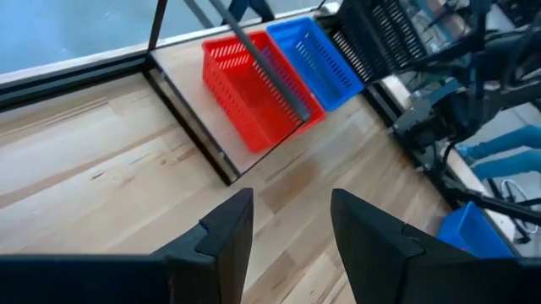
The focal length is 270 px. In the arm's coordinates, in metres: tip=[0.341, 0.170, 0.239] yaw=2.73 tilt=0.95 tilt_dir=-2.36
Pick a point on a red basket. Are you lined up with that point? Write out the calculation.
Red basket: pixel (233, 93)
Going straight down, the gripper lands at: (176, 269)
Error right in the picture ≈ 0.015 m
Error up in the picture ≈ 0.183 m
Picture right, in the arm's axes = (cos(yaw), sin(yaw)) = (cos(2.73), sin(2.73)) = (-0.916, 0.400)
Picture up, in the arm's axes = (-sin(yaw), cos(yaw)) = (-0.400, -0.916)
Move = error right × picture right + error up × picture up = 0.015 × (-0.916, 0.400) + 0.183 × (-0.400, -0.916) = (-0.087, -0.162) m
Target = tip + move = (0.341, 0.170) + (-0.087, -0.162) = (0.254, 0.008) m
Distance to move = √((-0.087)² + (-0.162)²) = 0.184 m
Lined up (within 0.02 m)? 0.184 ≥ 0.02, so no
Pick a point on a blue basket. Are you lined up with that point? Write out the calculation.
Blue basket: pixel (316, 59)
Going straight down, the gripper lands at: (176, 269)
Error right in the picture ≈ 0.167 m
Error up in the picture ≈ 0.343 m
Picture right, in the arm's axes = (cos(yaw), sin(yaw)) = (cos(2.73), sin(2.73)) = (-0.916, 0.400)
Picture up, in the arm's axes = (-sin(yaw), cos(yaw)) = (-0.400, -0.916)
Move = error right × picture right + error up × picture up = 0.167 × (-0.916, 0.400) + 0.343 × (-0.400, -0.916) = (-0.290, -0.247) m
Target = tip + move = (0.341, 0.170) + (-0.290, -0.247) = (0.051, -0.077) m
Distance to move = √((-0.290)² + (-0.247)²) = 0.381 m
Lined up (within 0.02 m)? 0.381 ≥ 0.02, so no
